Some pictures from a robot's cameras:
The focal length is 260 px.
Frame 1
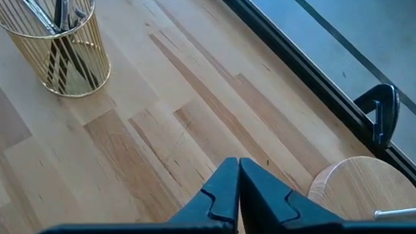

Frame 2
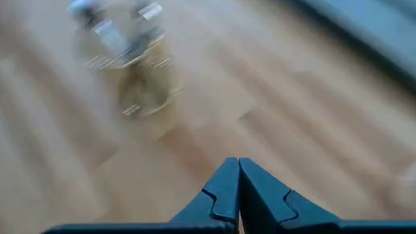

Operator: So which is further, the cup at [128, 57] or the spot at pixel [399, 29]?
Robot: the spot at pixel [399, 29]
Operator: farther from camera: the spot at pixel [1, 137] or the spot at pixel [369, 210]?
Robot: the spot at pixel [1, 137]
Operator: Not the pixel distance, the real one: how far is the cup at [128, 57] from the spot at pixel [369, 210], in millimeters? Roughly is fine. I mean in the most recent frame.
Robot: 284 millimetres
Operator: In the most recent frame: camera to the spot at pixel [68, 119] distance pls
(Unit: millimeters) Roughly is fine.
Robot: 329 millimetres
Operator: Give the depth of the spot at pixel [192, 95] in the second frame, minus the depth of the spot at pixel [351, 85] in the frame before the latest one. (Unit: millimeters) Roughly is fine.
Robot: -1122 millimetres
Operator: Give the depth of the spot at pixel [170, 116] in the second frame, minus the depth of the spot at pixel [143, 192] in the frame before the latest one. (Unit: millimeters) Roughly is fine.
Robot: 52 millimetres
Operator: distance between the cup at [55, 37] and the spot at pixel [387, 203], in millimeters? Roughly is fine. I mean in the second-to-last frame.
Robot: 366 millimetres
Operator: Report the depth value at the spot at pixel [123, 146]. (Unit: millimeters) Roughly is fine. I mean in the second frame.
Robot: 309 millimetres
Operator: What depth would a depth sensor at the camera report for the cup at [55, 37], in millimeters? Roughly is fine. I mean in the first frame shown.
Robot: 220 millimetres
